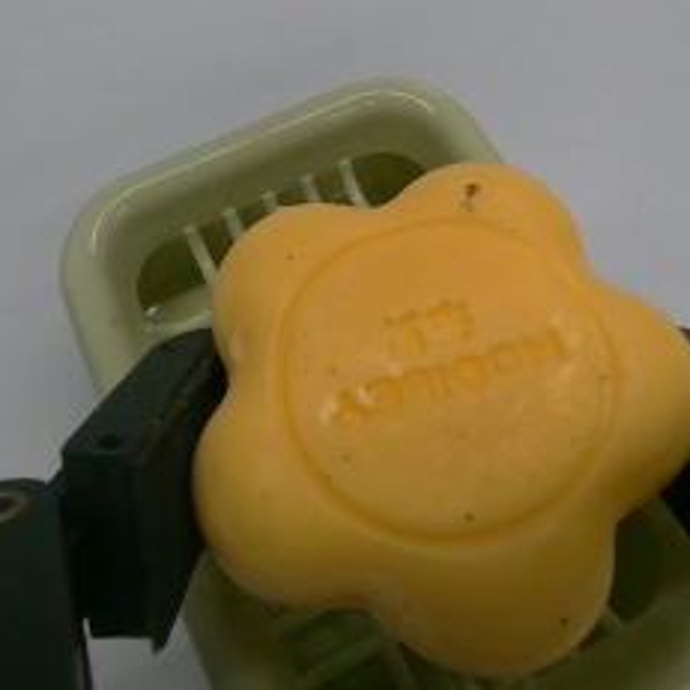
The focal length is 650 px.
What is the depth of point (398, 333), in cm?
6.9
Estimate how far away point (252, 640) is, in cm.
9.6
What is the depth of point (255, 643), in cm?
9.6
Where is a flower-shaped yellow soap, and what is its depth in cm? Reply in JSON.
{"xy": [461, 413], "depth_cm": 6.6}
